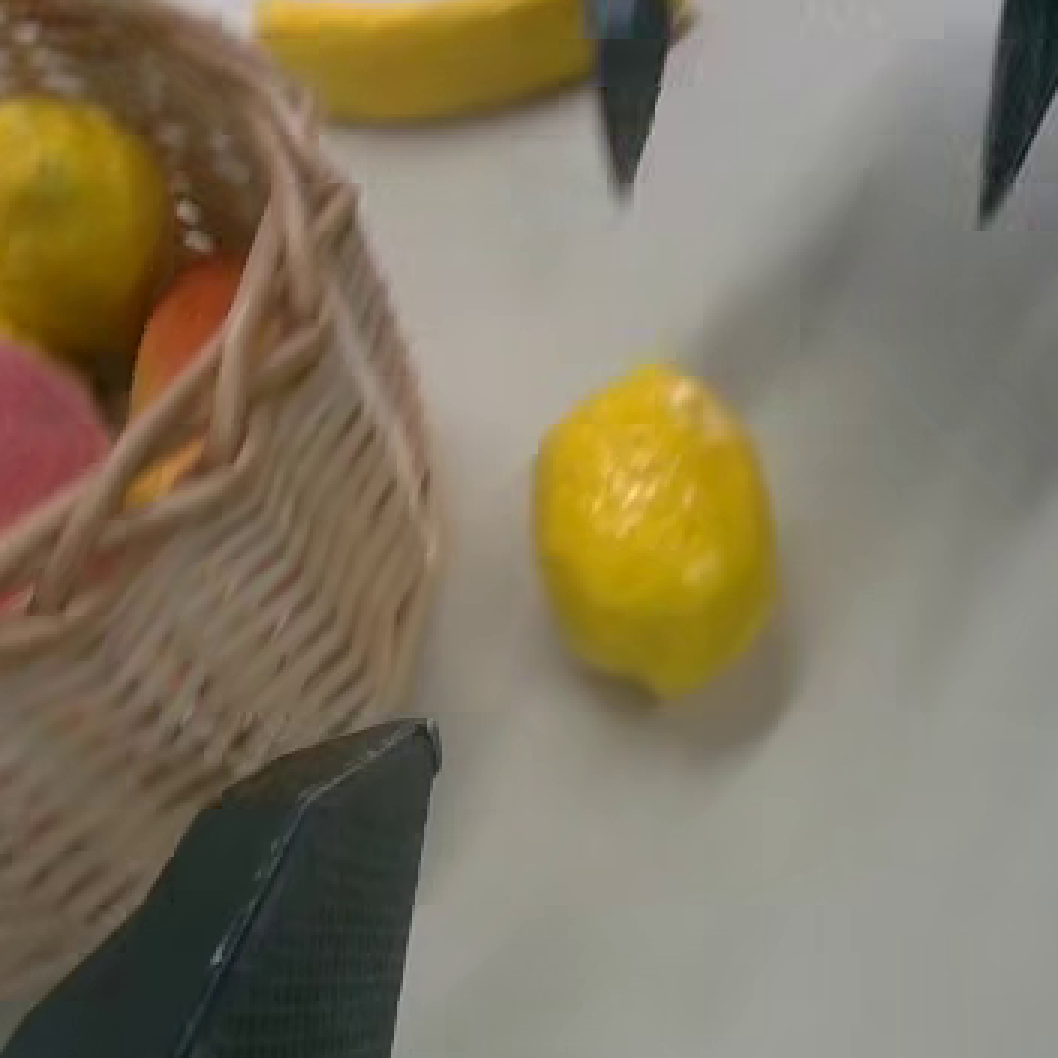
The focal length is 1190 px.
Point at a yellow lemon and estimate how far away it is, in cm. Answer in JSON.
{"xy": [653, 527], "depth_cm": 23.8}
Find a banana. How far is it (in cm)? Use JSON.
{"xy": [473, 49], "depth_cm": 35.6}
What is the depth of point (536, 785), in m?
0.26
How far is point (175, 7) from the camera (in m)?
0.23
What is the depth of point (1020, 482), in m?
0.30
